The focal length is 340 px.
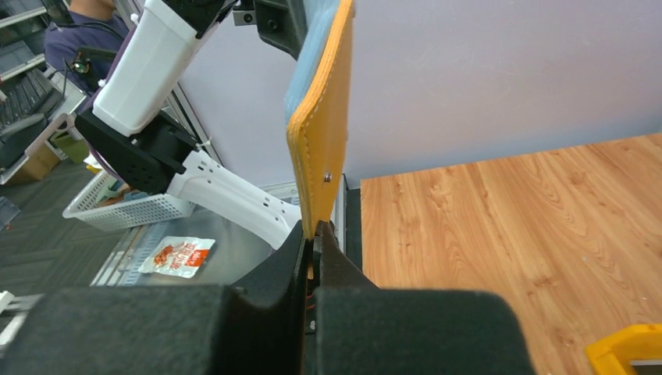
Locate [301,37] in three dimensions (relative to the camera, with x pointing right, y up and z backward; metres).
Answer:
(-0.014, 0.078, -0.175)

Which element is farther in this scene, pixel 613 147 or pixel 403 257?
pixel 613 147

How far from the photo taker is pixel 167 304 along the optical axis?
0.108ft

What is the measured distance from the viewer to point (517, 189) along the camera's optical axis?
66.8 cm

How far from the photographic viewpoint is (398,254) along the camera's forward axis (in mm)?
620

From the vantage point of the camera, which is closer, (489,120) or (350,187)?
(489,120)

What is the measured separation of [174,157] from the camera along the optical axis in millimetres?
443

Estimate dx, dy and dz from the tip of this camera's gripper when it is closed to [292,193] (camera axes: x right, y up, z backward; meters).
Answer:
(-0.082, 0.000, -0.685)

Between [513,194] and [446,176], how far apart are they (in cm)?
13.8

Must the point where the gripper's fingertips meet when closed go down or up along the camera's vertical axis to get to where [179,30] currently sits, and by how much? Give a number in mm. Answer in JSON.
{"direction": "up", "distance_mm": 168}

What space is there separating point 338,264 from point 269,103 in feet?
2.228

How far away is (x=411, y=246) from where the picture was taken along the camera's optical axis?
627mm

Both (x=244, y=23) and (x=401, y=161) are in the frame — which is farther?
(x=401, y=161)

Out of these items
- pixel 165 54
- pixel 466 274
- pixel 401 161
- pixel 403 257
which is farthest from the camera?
pixel 401 161

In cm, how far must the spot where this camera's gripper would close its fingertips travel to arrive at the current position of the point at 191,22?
26.6

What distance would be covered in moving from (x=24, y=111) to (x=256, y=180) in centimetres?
46.3

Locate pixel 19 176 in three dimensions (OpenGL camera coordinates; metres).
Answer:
(-3.106, 0.095, -3.345)

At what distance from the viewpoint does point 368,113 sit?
737 mm

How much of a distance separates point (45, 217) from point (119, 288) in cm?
363.8

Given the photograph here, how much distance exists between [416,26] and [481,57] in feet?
0.474

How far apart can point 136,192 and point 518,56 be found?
88.5 centimetres

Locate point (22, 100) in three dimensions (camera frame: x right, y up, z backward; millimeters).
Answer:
(-557, 155, -607)

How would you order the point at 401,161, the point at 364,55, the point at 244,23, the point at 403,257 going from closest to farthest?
1. the point at 244,23
2. the point at 403,257
3. the point at 364,55
4. the point at 401,161

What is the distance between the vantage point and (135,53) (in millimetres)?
342

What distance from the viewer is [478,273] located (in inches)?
21.77

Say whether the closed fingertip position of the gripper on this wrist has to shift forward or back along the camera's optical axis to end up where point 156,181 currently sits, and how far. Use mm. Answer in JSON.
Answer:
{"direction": "forward", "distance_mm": 285}

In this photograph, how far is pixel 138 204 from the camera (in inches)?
32.11
